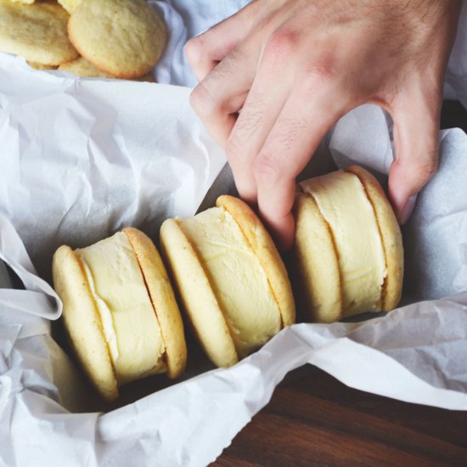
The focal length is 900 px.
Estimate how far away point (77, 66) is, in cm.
55.0
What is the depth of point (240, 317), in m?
0.404
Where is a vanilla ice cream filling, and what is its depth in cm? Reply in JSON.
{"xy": [124, 308], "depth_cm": 39.4}
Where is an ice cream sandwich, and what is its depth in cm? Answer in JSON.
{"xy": [120, 311], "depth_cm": 39.4}
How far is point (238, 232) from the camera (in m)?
0.418
